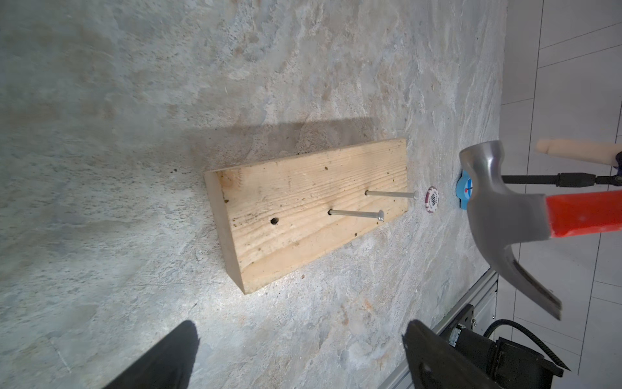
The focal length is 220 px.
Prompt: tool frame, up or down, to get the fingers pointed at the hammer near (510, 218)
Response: You'd move up.

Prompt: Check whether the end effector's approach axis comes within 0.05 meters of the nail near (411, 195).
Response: No

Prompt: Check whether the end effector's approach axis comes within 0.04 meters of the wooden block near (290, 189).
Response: Yes

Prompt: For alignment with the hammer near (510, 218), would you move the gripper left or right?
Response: The answer is right.

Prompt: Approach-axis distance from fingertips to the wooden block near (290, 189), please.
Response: The wooden block near (290, 189) is 80 millimeters ahead.

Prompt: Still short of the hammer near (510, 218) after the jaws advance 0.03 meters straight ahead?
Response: Yes

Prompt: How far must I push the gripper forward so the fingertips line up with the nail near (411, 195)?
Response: Close to 120 millimeters.

